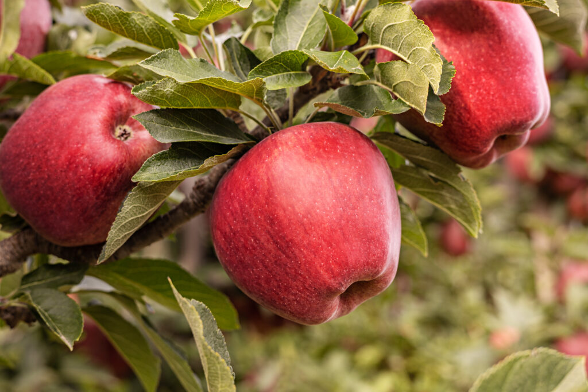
What depth does the camera see the leaf at pixel (159,286) at? Roughly is fine.
The leaf at pixel (159,286) appears at a camera distance of 37 cm.
Guess how far pixel (275,210) is from the lens. Roughly is fine.
The image puts pixel (275,210) at a depth of 29 cm.
How far is the ripe red apple at pixel (309,222) located from the leaf at pixel (159,286)? Roughly is fine.
Going straight from the ripe red apple at pixel (309,222) to the leaf at pixel (159,286) covers 11 cm.
what depth is the ripe red apple at pixel (309,222) at
Roughly is fine.
The distance from the camera to the ripe red apple at pixel (309,222) comes out to 29 cm.
Does pixel (62,273) sit beyond the 60 cm mark from the camera?
no
Find the depth of pixel (527,50). Roughly is fine.
Pixel (527,50) sits 32 cm from the camera.
Would pixel (105,167) be more than 20 cm from the camera in this shot?
yes
